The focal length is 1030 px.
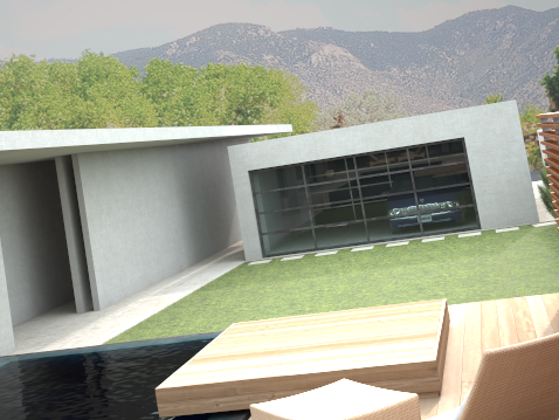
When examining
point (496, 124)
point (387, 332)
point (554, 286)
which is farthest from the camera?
point (496, 124)

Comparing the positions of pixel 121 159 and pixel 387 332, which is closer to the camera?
pixel 387 332

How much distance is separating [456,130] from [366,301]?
29.9 feet

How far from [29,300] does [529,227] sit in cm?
1083

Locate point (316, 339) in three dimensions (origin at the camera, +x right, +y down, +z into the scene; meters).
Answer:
(0.28, 1.03, 8.66)

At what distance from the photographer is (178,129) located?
836 inches

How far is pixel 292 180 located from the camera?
82.3ft

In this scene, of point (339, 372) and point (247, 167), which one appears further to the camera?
point (247, 167)

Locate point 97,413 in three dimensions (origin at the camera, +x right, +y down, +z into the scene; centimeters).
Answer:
(-143, 157, 831)

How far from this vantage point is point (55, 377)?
10.1m

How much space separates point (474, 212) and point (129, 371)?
15.7 m

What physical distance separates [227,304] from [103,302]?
123 inches

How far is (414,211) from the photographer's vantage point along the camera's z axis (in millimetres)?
24649

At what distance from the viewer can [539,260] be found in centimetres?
1781

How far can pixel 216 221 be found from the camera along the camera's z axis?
29.1m

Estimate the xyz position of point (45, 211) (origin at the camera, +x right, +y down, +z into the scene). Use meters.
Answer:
(-4.86, 0.04, 21.36)

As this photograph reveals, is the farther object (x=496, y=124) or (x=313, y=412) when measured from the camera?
(x=496, y=124)

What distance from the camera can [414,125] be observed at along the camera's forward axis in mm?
24316

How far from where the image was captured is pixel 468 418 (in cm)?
479

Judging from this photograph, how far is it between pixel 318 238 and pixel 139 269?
15.9ft

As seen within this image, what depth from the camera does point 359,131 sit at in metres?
24.6

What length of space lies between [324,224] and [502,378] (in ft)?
66.8

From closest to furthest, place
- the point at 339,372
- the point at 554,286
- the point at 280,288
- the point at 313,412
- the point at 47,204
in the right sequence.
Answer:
the point at 313,412
the point at 339,372
the point at 554,286
the point at 280,288
the point at 47,204
